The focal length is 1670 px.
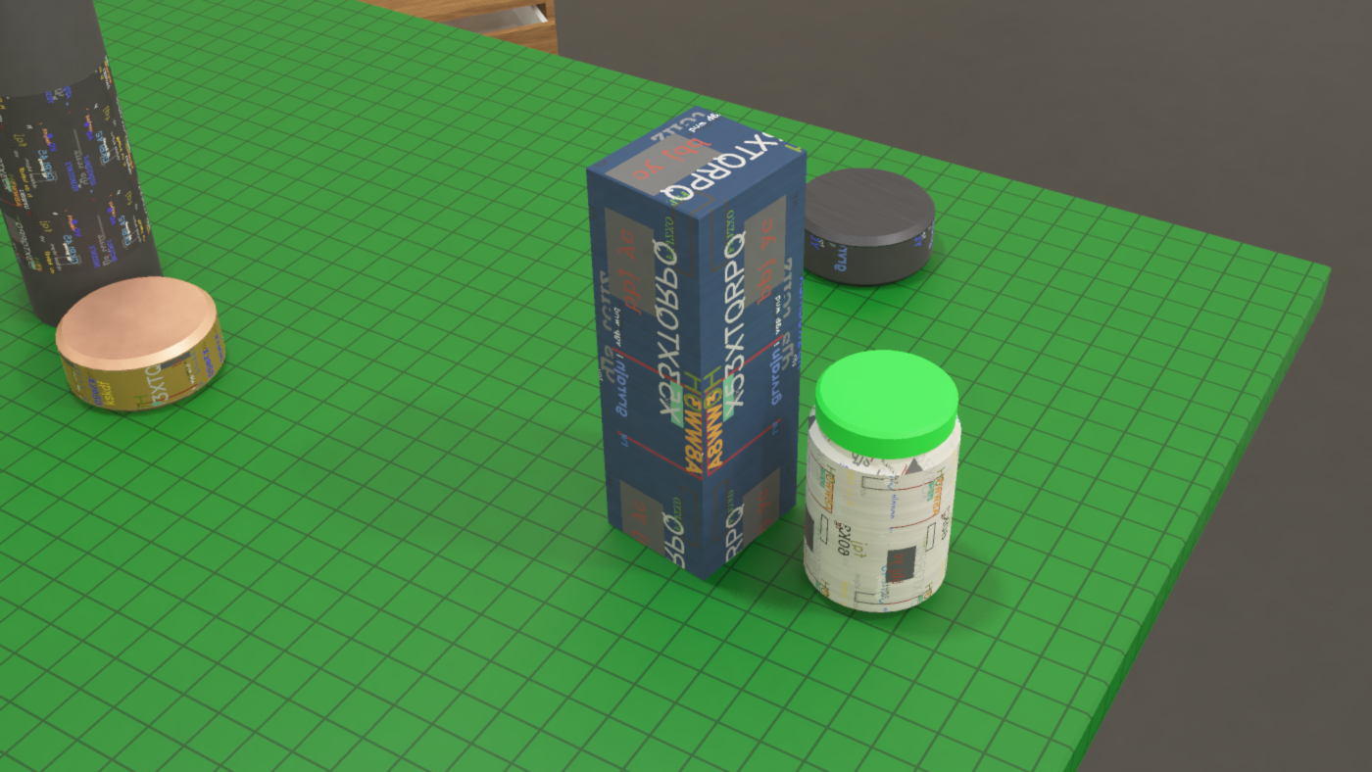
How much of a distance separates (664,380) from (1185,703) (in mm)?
1340

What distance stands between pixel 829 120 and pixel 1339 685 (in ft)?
4.652

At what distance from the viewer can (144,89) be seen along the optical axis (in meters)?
1.185

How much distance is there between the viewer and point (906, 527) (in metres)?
0.730

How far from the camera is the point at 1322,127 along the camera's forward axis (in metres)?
2.902

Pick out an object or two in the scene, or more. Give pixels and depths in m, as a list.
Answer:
- jar (880, 480): 0.712 m

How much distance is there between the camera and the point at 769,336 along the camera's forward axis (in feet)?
2.432

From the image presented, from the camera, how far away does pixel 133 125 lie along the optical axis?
114.4cm

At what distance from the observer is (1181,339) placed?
3.052 feet

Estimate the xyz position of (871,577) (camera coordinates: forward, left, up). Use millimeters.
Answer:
(748, -83, -86)

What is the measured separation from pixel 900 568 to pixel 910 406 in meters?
0.079

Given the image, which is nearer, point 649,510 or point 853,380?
point 853,380

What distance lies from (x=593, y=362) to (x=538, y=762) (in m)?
0.279

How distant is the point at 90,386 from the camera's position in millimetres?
885

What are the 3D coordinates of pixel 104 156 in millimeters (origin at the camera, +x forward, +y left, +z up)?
(906, 316, 125)

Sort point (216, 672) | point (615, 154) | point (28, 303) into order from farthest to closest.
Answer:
point (28, 303) > point (216, 672) > point (615, 154)

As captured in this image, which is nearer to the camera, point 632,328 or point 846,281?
point 632,328

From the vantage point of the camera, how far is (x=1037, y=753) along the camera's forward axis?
2.306 feet
